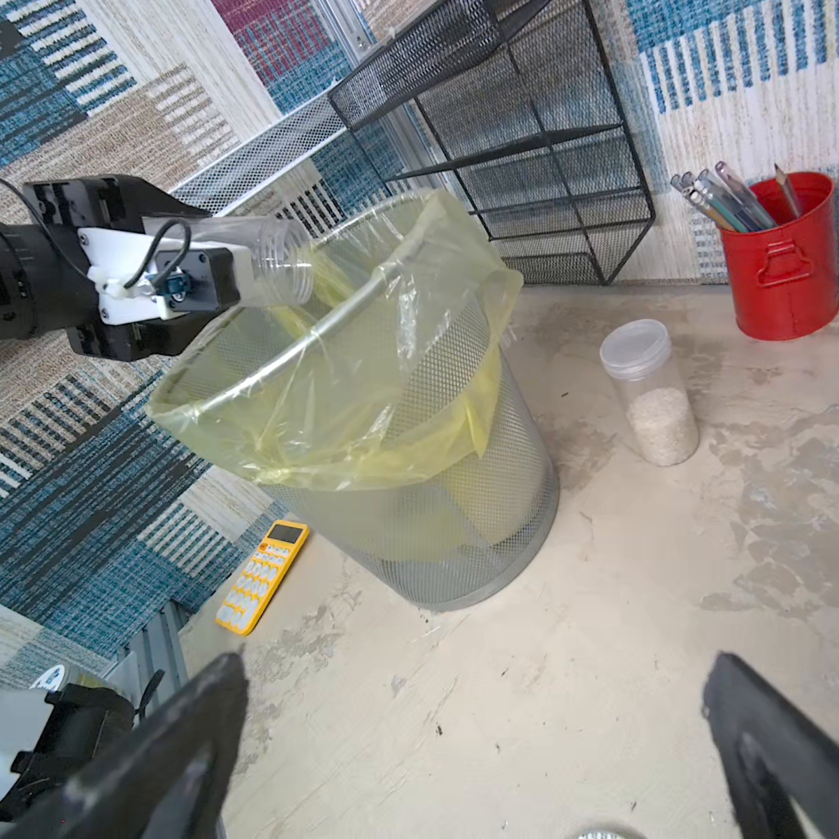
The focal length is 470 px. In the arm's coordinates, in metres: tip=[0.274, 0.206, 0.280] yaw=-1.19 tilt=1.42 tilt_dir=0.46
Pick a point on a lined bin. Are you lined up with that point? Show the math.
Lined bin: at (447, 384)
Where the gripper would land, going straight down: below the image
Gap right in the image ≈ -0.056 m
Gap up in the image ≈ 0.221 m
Image right, in the arm's axes = (cos(yaw), sin(yaw)) = (cos(-1.19), sin(-1.19)) = (0.372, -0.928)
Image up, in the arm's axes = (-sin(yaw), cos(yaw)) = (0.928, 0.372)
Move = gap right × image right + gap up × image up = -0.056 × (0.372, -0.928) + 0.221 × (0.928, 0.372) = (0.184, 0.134) m
Goal = tip + move = (0.274, 0.206) + (0.184, 0.134) = (0.458, 0.340) m
Length of the move = √(0.184² + 0.134²) = 0.228 m
Lined up (within 0.02 m)? 0.228 ≥ 0.02, so no
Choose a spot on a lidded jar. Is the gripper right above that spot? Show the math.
Lidded jar: at (639, 348)
Where the gripper would land, going straight down: below the image
Gap right in the image ≈ 0.071 m
Gap up in the image ≈ 0.289 m
Image right, in the arm's axes = (cos(yaw), sin(yaw)) = (cos(-1.19), sin(-1.19)) = (0.372, -0.928)
Image up, in the arm's axes = (-sin(yaw), cos(yaw)) = (0.928, 0.372)
Move = gap right × image right + gap up × image up = 0.071 × (0.372, -0.928) + 0.289 × (0.928, 0.372) = (0.295, 0.042) m
Goal = tip + move = (0.274, 0.206) + (0.295, 0.042) = (0.569, 0.248) m
Length of the move = √(0.295² + 0.042²) = 0.298 m
Lined up (within 0.02 m)? 0.298 ≥ 0.02, so no
